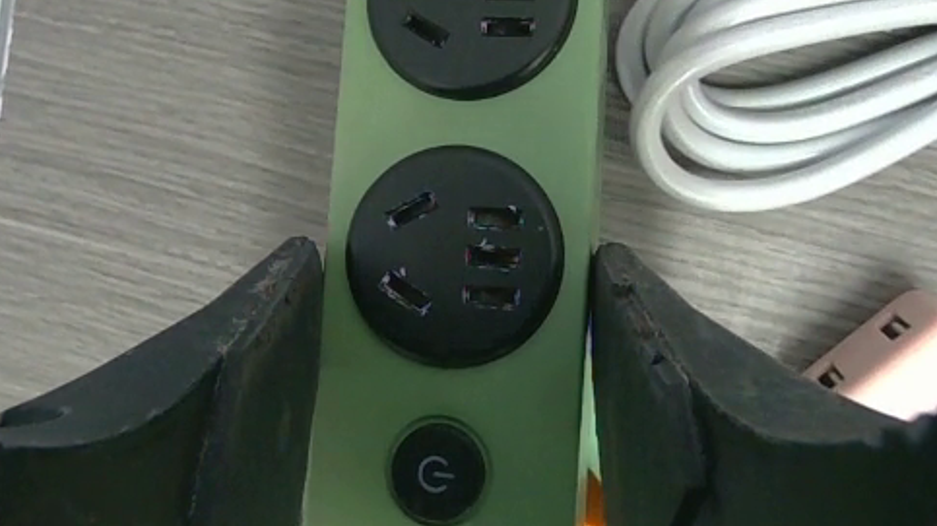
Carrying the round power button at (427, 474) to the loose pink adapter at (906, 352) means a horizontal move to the right in the frame.
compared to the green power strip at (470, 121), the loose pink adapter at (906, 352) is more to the right in this shot.
